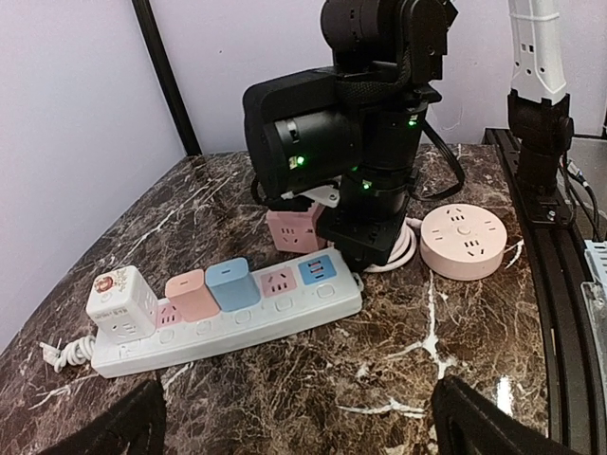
What depth does the camera see the spot at (x=386, y=202) at? Use millimeters. 247 millimetres
What depth does the camera see the spot at (x=367, y=280) at? Use millimeters. 344 millimetres
What depth does the camera see the spot at (x=568, y=334) at? Use millimeters. 219 millimetres
What depth does the camera see the spot at (x=547, y=54) at? Use millimeters. 242 millimetres
What depth does the camera see the spot at (x=84, y=97) at? Use millimeters. 530 millimetres
